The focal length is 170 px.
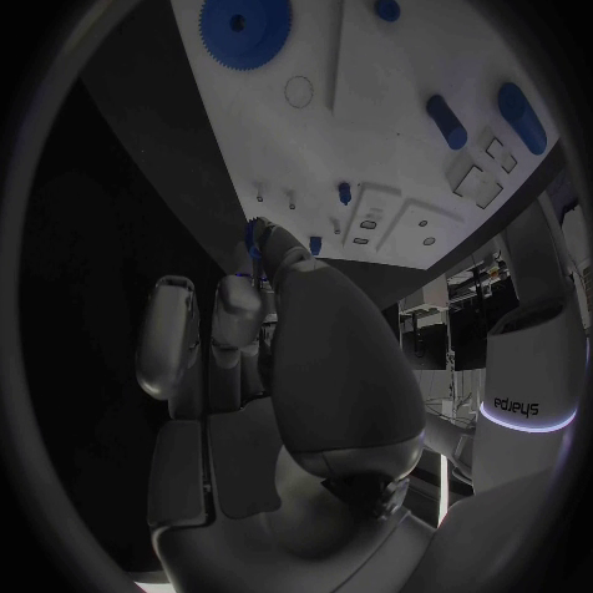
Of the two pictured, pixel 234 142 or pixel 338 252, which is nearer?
pixel 234 142

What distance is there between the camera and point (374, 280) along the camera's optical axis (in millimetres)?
408

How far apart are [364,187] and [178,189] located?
24.5cm

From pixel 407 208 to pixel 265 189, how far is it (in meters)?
0.185

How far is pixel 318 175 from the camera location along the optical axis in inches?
6.67

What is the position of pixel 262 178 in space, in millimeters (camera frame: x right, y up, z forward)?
(-40, 111, 177)

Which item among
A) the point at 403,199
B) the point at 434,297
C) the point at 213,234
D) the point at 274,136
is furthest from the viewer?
the point at 434,297

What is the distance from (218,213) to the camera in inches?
9.09

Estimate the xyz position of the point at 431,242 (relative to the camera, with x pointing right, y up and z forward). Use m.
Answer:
(0.229, 0.073, 0.226)

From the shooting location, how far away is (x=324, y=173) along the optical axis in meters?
0.167

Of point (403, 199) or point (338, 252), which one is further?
point (338, 252)

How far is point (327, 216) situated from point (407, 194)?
11.2 centimetres

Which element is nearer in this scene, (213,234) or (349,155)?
(349,155)

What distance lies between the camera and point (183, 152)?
139 mm

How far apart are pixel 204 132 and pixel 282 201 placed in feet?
0.381

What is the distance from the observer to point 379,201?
18.2 centimetres

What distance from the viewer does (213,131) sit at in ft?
0.408

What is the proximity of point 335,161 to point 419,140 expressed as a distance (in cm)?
8.7

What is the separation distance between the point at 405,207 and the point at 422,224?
1.81 inches

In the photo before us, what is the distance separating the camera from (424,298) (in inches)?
45.87

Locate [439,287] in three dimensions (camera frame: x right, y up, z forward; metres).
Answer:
(1.217, 0.061, 1.136)

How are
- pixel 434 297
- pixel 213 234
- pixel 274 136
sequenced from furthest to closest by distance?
1. pixel 434 297
2. pixel 213 234
3. pixel 274 136

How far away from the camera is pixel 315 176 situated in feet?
0.562
